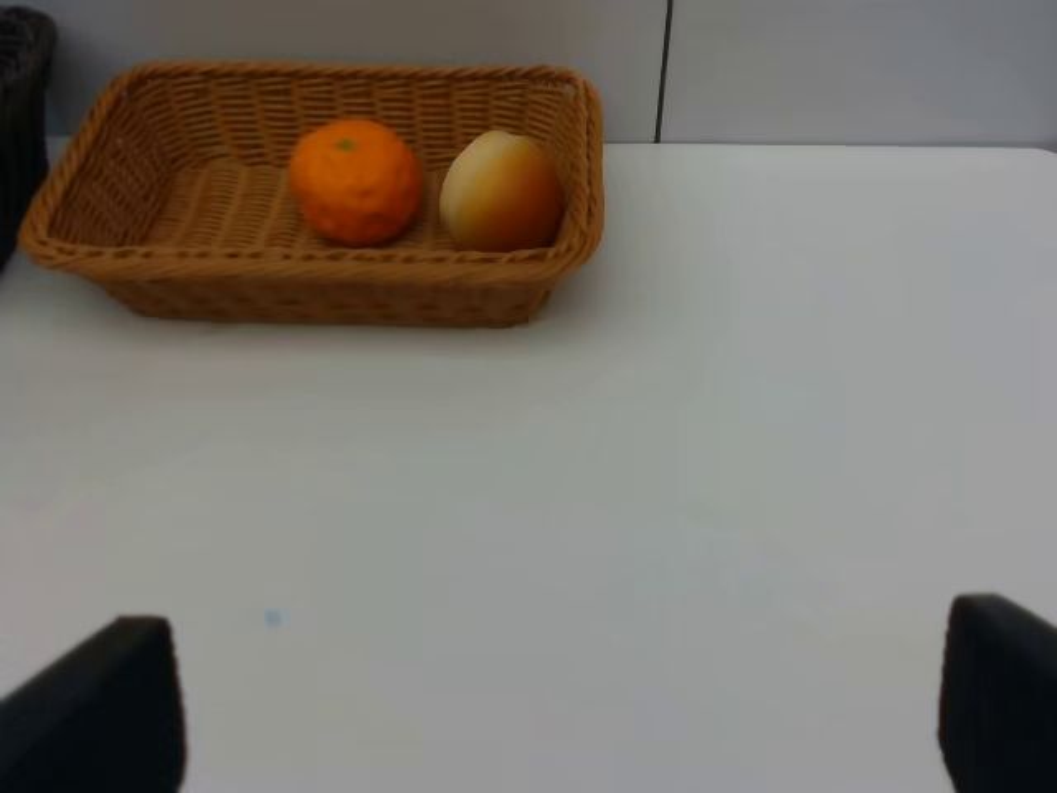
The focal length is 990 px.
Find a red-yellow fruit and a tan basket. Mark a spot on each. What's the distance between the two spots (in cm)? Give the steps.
Red-yellow fruit: at (501, 192), depth ≈ 52.5 cm
Tan basket: at (314, 273), depth ≈ 49.4 cm
Gap across the image ≈ 10.3 cm
Depth gap = 52.5 - 49.4 = 3.1 cm
Total distance = √(gap across the image² + depth gap²) = √(10.3² + 3.1²) = 10.8 cm
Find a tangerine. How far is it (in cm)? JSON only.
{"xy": [355, 182], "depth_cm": 55.6}
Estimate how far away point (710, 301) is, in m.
0.574
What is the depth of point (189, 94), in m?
0.633
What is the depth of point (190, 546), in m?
0.458
